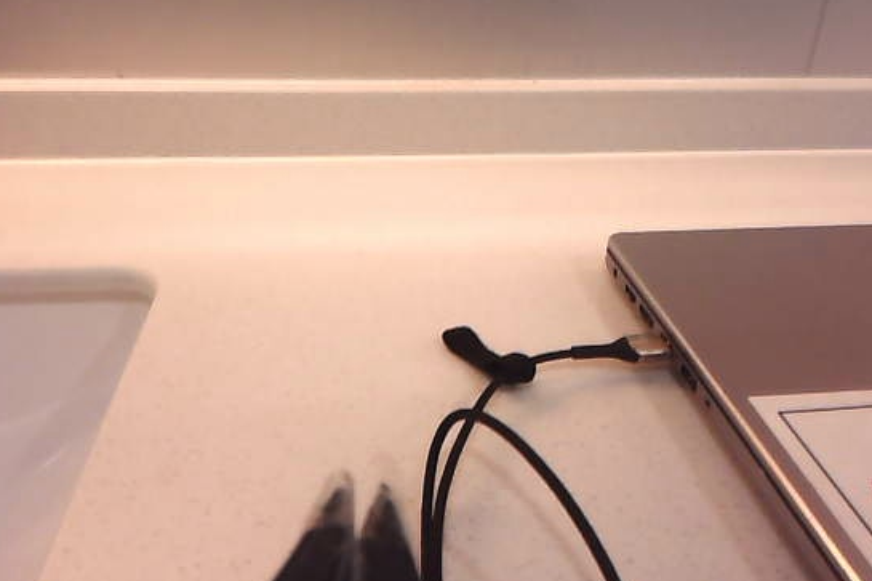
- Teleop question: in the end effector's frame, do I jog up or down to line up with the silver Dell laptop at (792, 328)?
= down
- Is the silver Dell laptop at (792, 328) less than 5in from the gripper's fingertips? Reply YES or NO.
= NO
